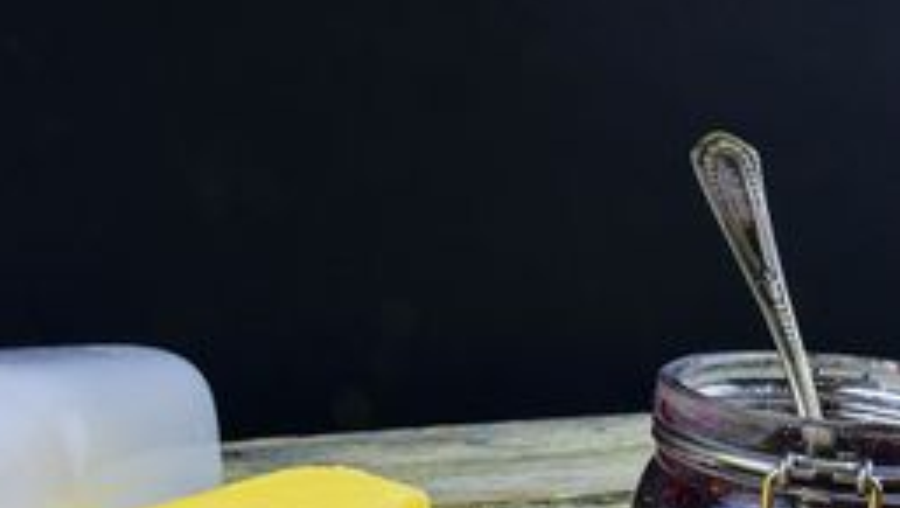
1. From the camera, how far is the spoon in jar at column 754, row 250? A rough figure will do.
0.51 meters.
